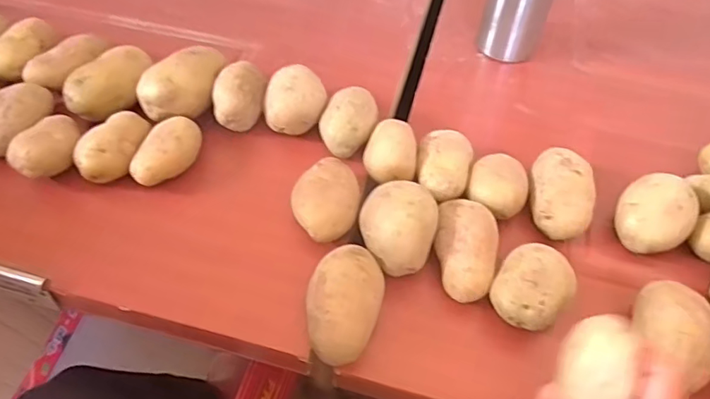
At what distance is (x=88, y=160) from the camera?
1.489 feet

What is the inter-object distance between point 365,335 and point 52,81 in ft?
1.327

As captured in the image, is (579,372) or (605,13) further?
(605,13)

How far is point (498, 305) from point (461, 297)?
0.029 metres

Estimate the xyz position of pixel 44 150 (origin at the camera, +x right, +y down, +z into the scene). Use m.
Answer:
(-0.269, -0.043, 0.455)

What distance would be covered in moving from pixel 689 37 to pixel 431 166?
1.501ft

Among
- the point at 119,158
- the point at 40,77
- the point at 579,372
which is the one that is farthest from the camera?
the point at 40,77

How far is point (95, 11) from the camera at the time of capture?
2.023ft

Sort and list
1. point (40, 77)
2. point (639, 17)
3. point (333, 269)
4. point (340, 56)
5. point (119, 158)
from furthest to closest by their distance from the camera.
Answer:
point (639, 17)
point (340, 56)
point (40, 77)
point (119, 158)
point (333, 269)

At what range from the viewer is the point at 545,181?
465mm

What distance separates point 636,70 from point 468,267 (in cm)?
41.6

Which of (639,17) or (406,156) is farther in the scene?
(639,17)

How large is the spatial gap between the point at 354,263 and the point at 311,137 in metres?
0.167

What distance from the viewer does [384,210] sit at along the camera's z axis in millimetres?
407

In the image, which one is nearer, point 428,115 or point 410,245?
point 410,245

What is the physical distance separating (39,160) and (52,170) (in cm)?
1.5

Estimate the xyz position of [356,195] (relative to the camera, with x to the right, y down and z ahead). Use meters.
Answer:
(0.001, -0.003, 0.439)

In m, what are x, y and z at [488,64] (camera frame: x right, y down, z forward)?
(0.161, -0.163, 0.631)

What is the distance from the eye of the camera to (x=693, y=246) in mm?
454

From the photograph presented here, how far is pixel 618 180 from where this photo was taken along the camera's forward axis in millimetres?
502

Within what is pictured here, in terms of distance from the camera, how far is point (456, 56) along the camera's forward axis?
0.625m

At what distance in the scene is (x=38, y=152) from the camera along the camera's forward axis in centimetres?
45.2

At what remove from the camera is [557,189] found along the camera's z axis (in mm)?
459
